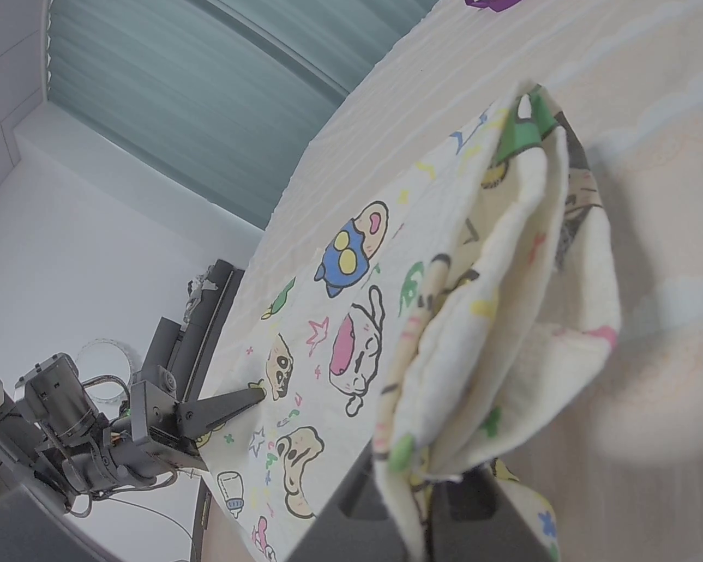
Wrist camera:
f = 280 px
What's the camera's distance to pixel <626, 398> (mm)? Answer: 51 millimetres.
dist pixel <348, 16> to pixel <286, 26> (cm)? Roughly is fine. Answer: 33 centimetres.
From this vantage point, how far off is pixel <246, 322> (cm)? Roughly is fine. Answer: 56 centimetres.
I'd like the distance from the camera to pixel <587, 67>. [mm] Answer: 97 millimetres.
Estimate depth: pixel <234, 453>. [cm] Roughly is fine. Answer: 20 centimetres.
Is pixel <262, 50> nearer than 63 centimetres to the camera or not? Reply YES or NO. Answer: NO.
